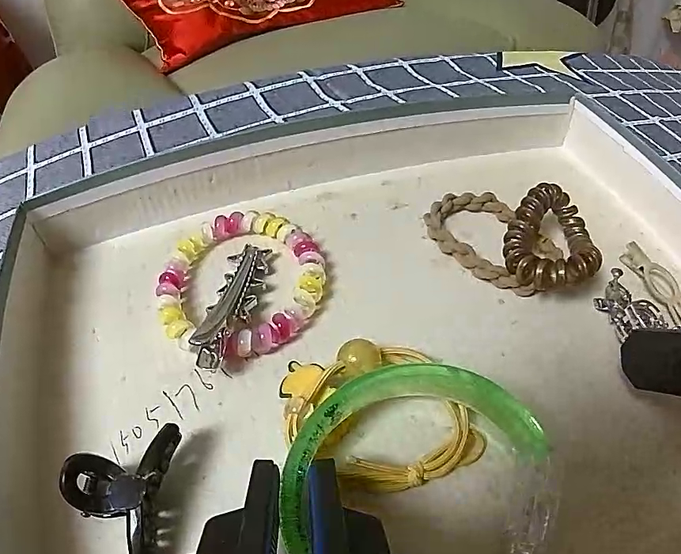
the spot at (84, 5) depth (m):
0.772
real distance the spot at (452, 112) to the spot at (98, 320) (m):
0.185
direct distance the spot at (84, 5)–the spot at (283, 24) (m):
0.451
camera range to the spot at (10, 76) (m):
0.948
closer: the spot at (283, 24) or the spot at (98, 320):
spot at (98, 320)
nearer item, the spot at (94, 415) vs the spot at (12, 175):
spot at (94, 415)
